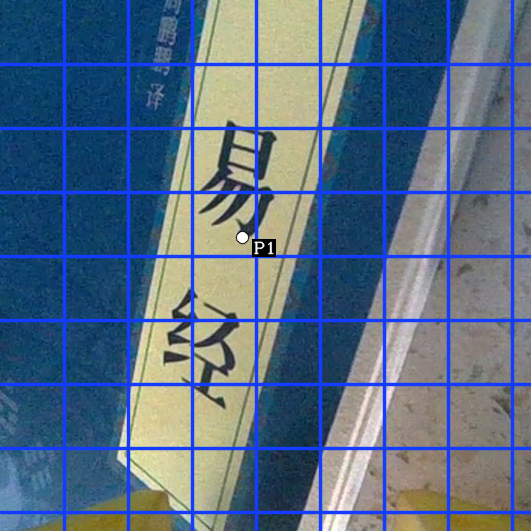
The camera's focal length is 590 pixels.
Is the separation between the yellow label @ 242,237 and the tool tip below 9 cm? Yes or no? yes
